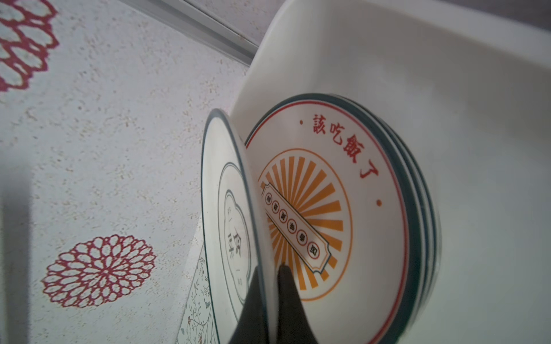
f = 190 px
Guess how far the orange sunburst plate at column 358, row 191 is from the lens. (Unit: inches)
4.3 inches
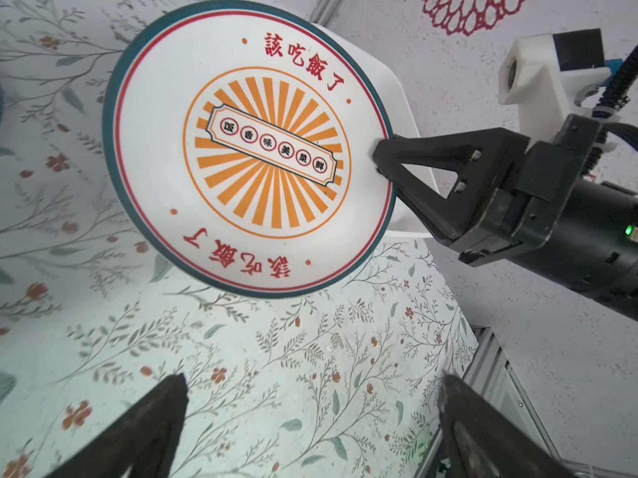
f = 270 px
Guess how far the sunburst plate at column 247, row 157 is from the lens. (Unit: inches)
6.4 inches
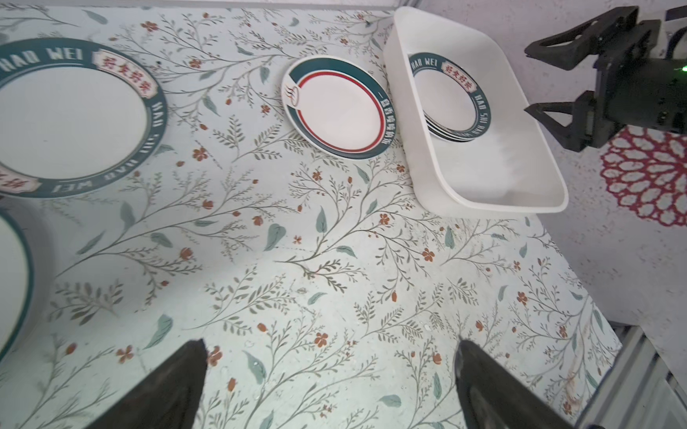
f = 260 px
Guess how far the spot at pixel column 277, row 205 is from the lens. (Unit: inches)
12.1 inches
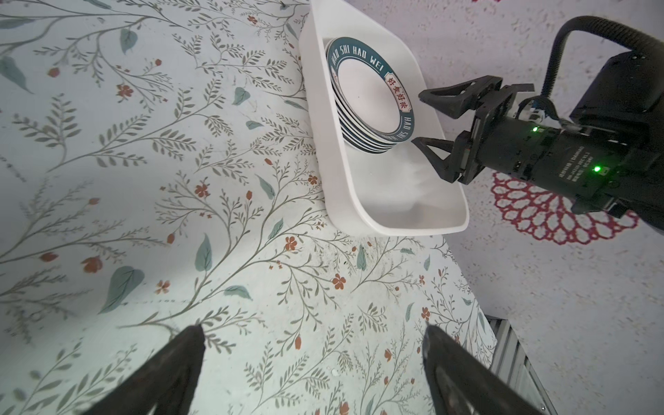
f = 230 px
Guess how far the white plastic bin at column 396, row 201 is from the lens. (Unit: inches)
15.1 inches
